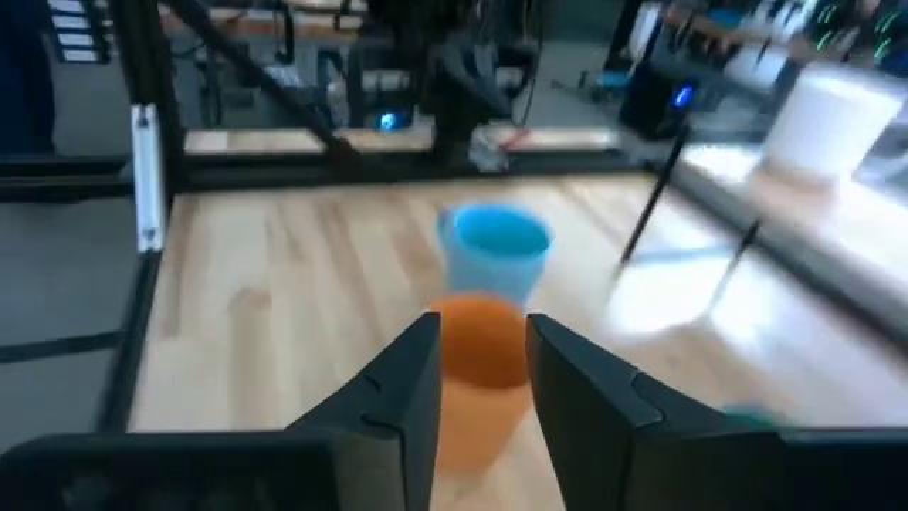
> How far must the jaws travel forward to reach the level of the orange mug at (487,396) (centimeters)?
11.2
> How far left or right of the fingertips is the blue mug at (497,240) (centimeters)? Count left as positive.
-3.1
> Determine if the end effector, advanced 70 cm along its pointing direction, would still be short of the blue mug at (497,240).
no
